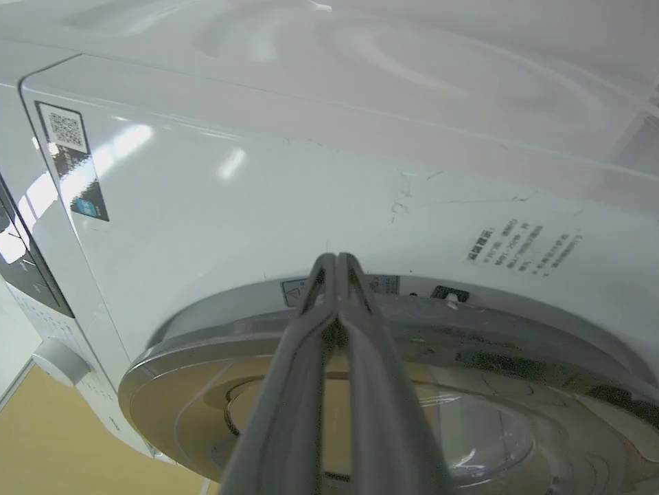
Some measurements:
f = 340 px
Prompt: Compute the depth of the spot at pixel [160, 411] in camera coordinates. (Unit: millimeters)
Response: 279 millimeters

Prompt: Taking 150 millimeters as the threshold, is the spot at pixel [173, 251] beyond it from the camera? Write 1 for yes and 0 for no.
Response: 1

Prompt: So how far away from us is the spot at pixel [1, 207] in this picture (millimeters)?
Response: 206 millimeters

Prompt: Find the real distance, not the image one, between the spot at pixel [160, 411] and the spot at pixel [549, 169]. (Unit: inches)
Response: 12.8 inches

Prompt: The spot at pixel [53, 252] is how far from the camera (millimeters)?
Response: 226 millimeters

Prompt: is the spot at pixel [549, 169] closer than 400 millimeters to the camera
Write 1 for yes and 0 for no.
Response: 1

